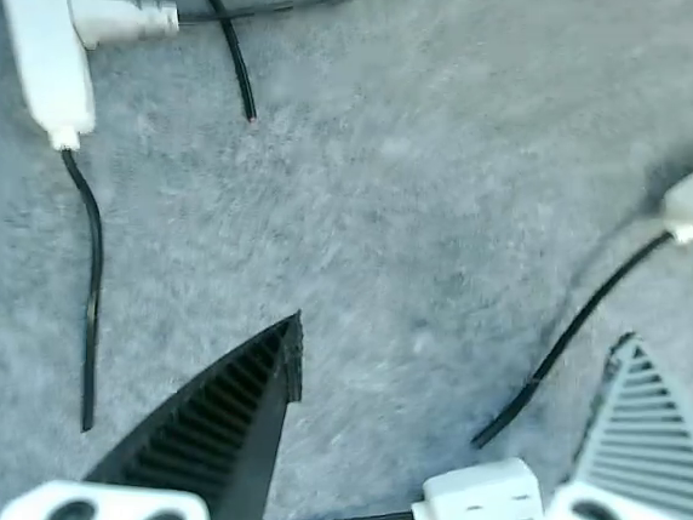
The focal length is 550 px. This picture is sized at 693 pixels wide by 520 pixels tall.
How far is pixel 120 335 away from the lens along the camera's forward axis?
0.803ft

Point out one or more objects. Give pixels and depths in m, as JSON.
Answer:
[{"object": "white socket", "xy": [484, 498], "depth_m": 0.235}]

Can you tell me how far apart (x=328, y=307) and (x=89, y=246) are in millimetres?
111

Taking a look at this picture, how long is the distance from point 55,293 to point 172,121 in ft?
0.308

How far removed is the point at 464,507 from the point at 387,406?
51 millimetres

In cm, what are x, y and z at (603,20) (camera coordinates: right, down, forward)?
(11.3, -10.6, 24.8)

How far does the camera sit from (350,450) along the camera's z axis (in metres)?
0.250

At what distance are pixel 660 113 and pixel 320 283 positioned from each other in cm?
17.1

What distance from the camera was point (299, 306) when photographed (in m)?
0.252

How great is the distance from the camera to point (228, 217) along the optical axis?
0.250 meters

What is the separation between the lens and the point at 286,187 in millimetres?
252

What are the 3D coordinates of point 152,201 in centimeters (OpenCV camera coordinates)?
(-8.8, -2.6, 24.5)

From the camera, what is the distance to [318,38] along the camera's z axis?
0.821ft

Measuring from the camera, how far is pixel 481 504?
235 millimetres

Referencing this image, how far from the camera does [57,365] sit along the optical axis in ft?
0.796
